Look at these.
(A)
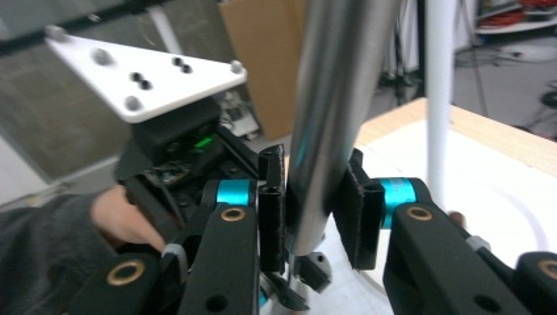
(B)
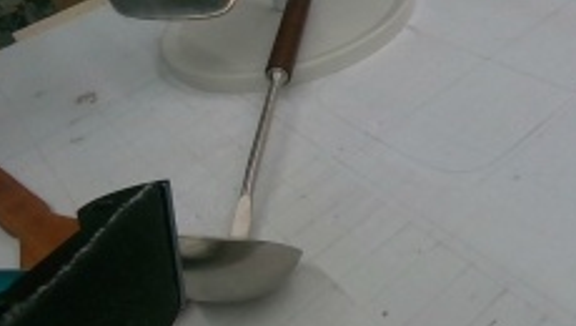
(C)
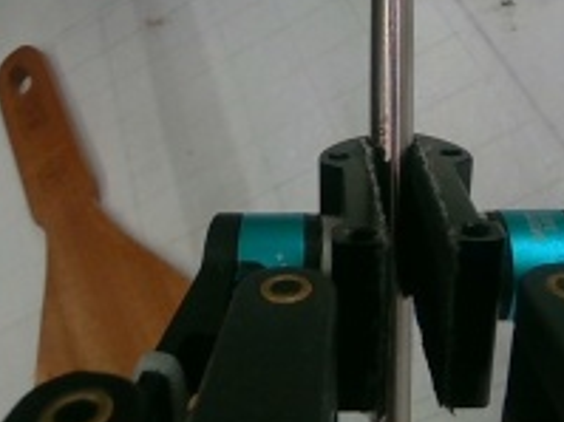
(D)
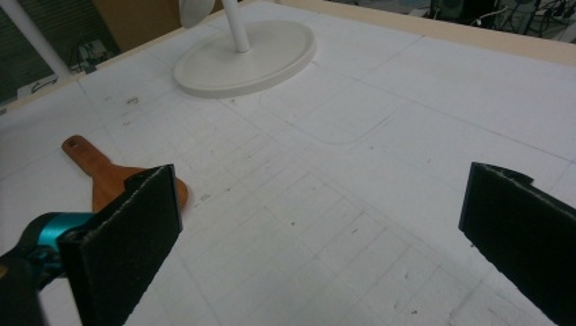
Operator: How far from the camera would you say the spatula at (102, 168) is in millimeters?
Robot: 295 mm
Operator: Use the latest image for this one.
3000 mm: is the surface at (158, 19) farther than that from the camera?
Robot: No
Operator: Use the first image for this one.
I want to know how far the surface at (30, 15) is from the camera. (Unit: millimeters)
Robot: 1378 mm
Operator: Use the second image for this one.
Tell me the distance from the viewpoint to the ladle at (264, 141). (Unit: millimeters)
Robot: 315 mm
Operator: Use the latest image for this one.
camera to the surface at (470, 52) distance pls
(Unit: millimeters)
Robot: 334 mm
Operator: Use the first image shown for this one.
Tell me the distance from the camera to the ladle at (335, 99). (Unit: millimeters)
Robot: 64 mm
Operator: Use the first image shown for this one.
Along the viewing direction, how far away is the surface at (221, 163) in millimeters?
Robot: 176 mm
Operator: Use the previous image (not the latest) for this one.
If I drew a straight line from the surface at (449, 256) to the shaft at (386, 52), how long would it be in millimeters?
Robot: 43 mm
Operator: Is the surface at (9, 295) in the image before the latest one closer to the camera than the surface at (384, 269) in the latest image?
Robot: No
